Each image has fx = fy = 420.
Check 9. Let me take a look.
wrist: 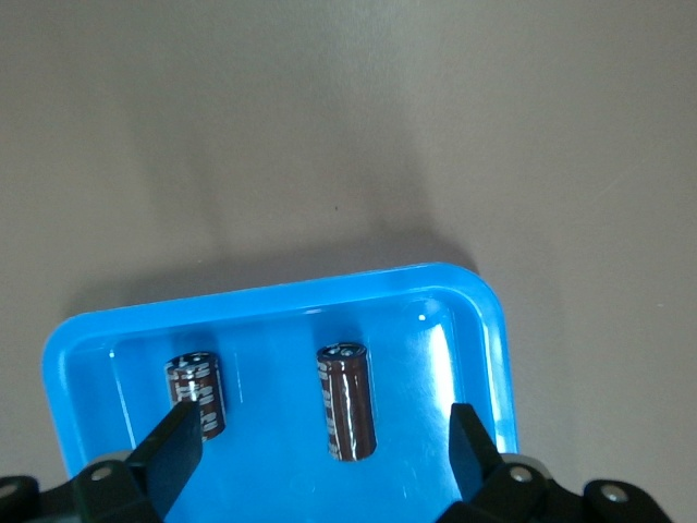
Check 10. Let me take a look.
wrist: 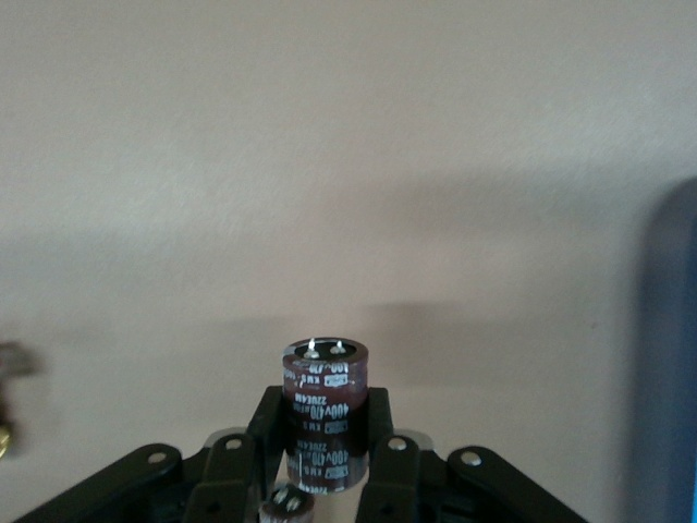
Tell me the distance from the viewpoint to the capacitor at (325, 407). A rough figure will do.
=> The distance from the camera to the capacitor at (325, 407) is 0.13 m.
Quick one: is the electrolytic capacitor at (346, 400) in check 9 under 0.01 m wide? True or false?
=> False
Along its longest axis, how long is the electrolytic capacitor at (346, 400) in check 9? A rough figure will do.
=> The estimated length of the electrolytic capacitor at (346, 400) in check 9 is 0.07 m.
